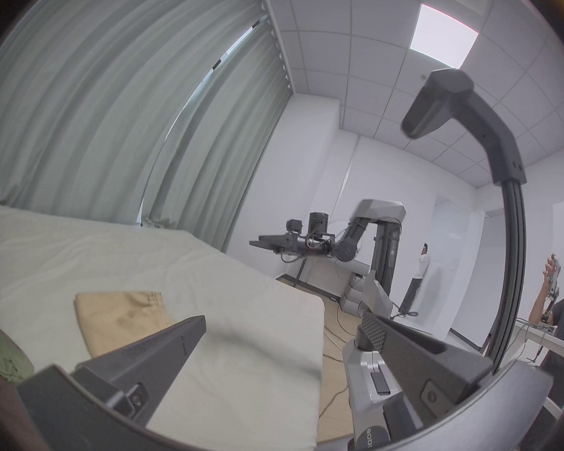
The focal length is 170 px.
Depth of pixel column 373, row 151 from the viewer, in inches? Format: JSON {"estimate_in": 106.8}
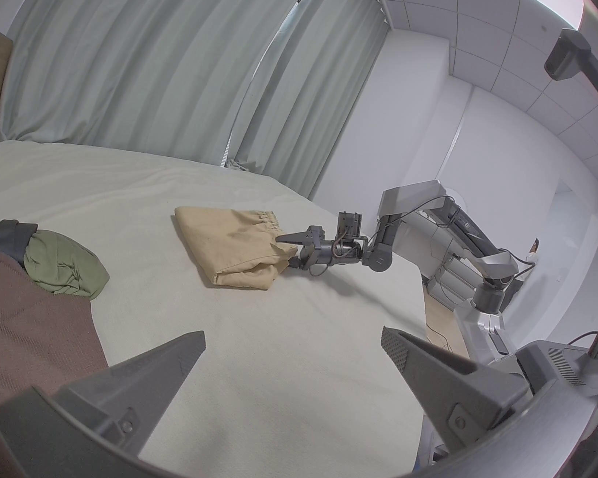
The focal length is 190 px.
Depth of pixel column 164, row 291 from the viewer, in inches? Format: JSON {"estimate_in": 9.2}
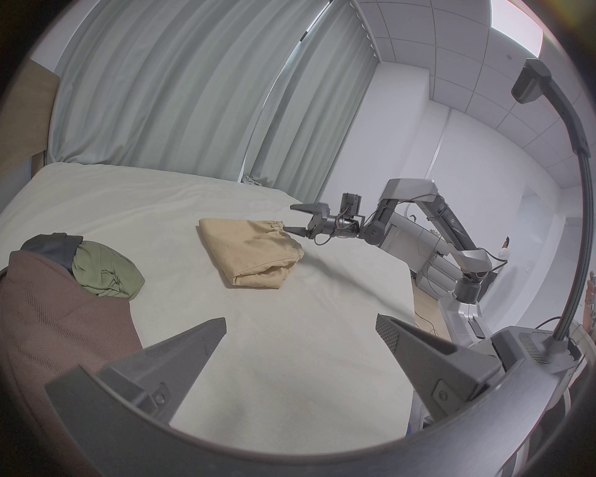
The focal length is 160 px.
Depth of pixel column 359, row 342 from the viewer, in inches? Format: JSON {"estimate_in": 11.3}
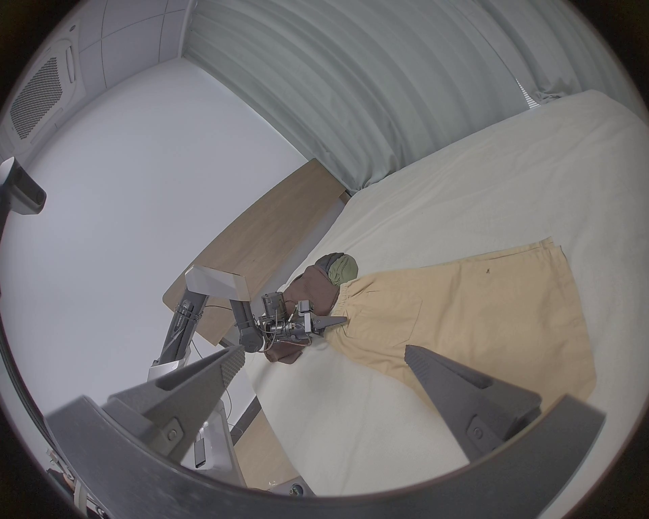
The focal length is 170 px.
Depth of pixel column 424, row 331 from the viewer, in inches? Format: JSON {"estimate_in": 10.1}
